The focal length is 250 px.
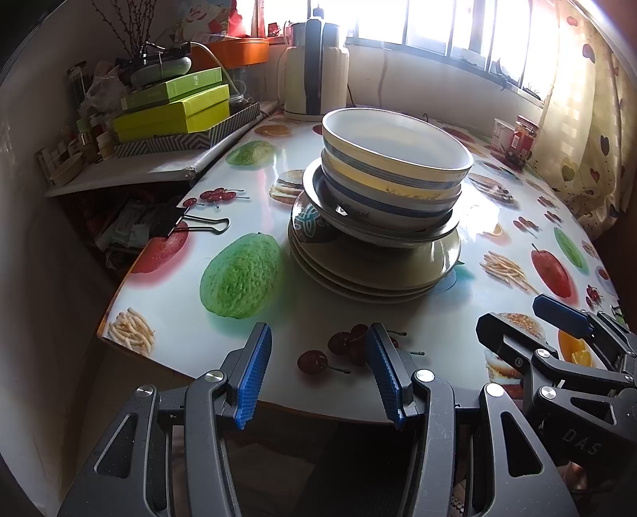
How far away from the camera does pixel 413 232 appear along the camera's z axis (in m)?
0.15

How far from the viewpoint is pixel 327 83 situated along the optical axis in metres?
0.40

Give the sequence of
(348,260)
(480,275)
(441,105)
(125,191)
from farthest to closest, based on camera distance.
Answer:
(125,191) > (441,105) > (480,275) > (348,260)

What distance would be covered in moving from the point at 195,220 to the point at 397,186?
0.21 m

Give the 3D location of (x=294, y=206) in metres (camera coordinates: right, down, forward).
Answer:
(-0.019, -0.051, 0.203)

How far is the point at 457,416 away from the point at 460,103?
0.84 m

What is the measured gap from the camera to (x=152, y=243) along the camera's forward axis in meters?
0.22

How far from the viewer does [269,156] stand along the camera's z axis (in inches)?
13.33

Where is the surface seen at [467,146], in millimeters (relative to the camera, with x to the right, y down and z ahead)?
(361, -286, 452)

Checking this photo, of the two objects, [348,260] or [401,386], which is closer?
[401,386]

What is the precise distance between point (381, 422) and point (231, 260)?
175 millimetres

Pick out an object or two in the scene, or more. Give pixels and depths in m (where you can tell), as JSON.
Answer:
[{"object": "binder clip", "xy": [179, 222], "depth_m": 0.242}, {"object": "electric kettle", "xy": [314, 67], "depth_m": 0.327}, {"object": "dark-patterned bowl", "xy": [318, 222]}]

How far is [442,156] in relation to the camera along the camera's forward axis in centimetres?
16.7

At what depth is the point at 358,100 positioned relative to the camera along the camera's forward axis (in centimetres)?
61.3

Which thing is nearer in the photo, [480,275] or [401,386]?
[401,386]

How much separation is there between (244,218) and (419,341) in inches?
7.94

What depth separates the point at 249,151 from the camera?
0.35 meters

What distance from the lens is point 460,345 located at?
0.16m
